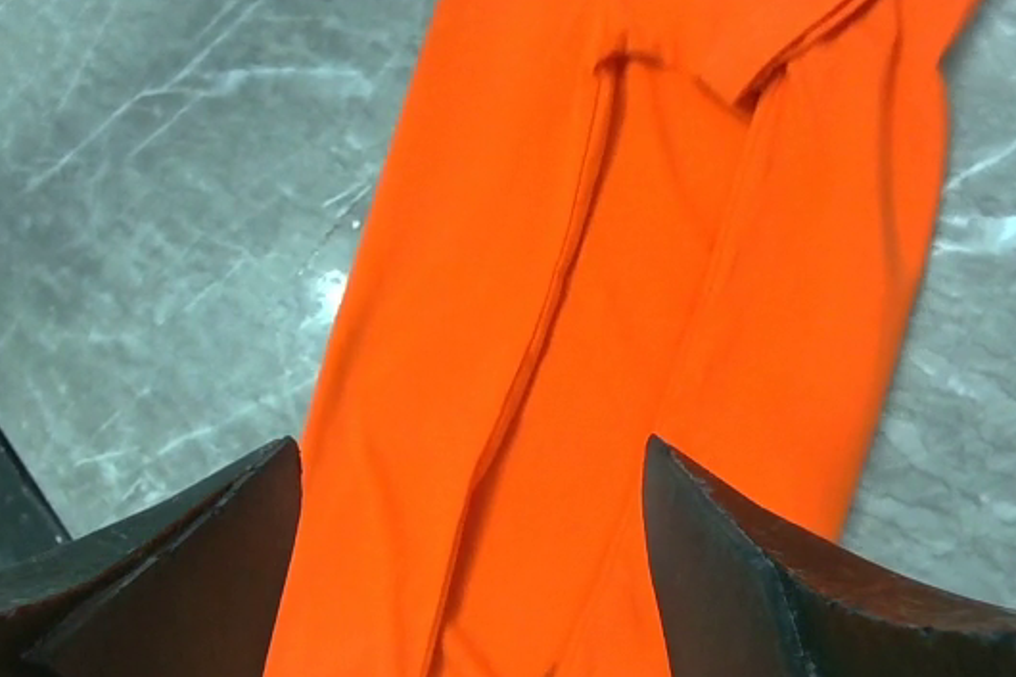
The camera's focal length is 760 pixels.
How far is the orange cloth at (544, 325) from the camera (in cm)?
33.9
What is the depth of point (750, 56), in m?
0.31
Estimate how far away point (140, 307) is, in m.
0.43
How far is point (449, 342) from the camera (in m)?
0.35
